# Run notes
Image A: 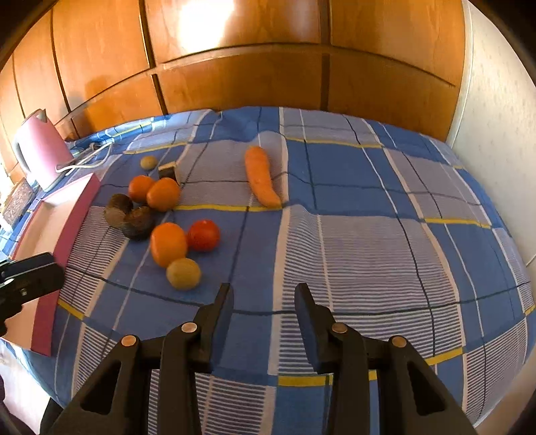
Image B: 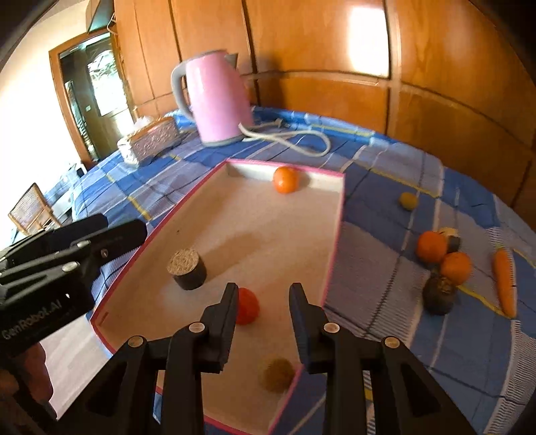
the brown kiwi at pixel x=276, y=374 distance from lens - 11.4 centimetres.
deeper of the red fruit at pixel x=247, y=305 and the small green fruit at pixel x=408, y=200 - The small green fruit.
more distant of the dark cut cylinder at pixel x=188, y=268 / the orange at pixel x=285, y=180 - The orange.
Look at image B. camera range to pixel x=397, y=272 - 18.1 centimetres.
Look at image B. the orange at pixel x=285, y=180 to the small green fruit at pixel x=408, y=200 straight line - 18.2 centimetres.
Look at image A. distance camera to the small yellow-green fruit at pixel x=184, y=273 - 14.8 centimetres.
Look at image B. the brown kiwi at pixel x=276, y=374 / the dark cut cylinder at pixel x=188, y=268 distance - 11.9 centimetres.
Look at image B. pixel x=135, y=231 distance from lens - 11.0 centimetres.
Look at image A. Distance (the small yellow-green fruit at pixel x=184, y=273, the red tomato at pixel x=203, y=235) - 3.9 centimetres.
